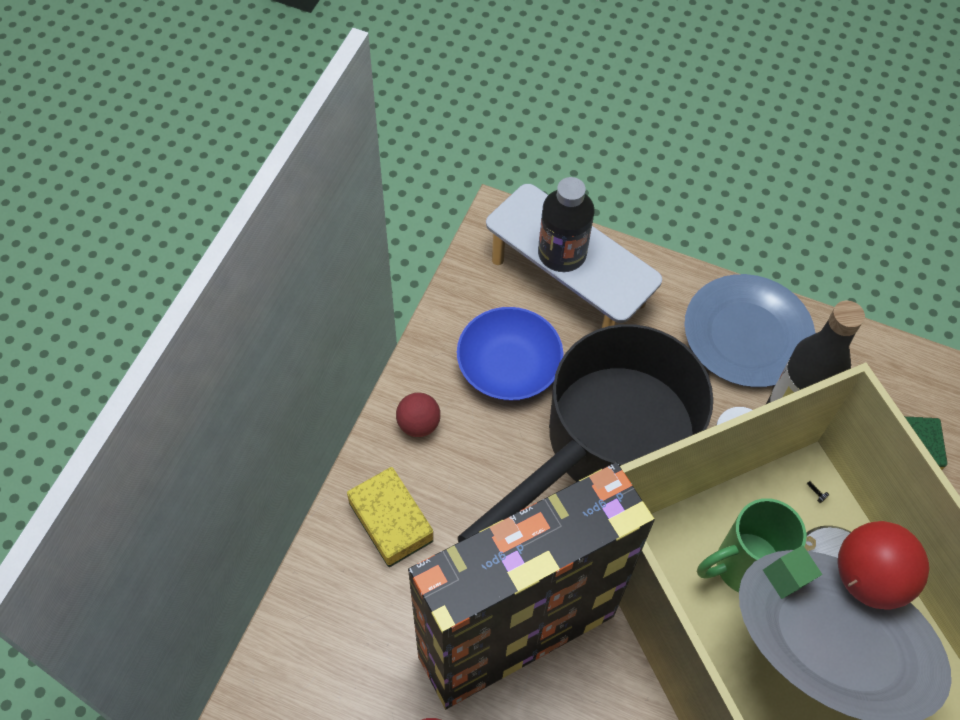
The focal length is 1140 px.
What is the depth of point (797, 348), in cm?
118.1
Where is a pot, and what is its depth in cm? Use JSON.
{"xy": [614, 408], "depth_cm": 130.0}
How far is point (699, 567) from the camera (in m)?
1.15
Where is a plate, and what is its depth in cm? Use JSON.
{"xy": [846, 645], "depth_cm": 104.4}
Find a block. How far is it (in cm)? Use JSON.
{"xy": [792, 572], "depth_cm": 105.1}
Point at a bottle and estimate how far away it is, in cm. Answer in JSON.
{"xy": [566, 226], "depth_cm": 123.6}
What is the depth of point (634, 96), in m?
2.37
